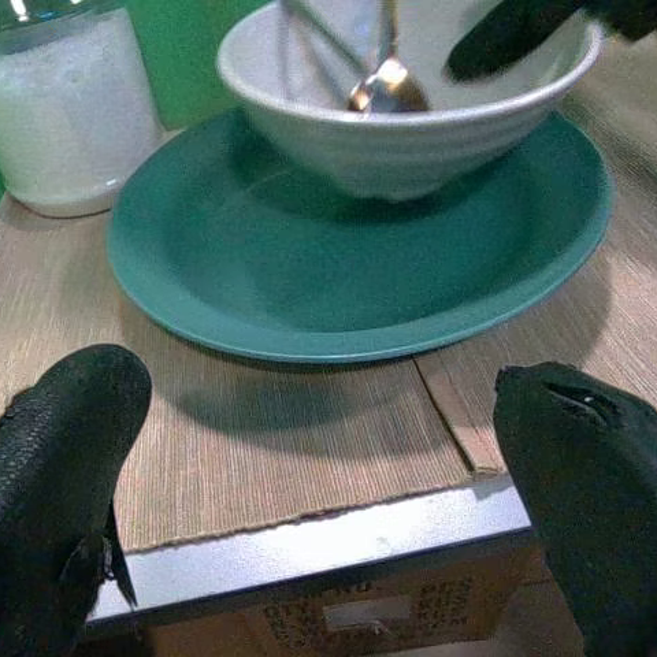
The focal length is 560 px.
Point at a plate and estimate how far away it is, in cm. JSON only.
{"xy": [281, 267], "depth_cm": 26.9}
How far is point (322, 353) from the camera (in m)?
0.19
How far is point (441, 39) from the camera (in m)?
0.28
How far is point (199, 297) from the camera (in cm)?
24.6
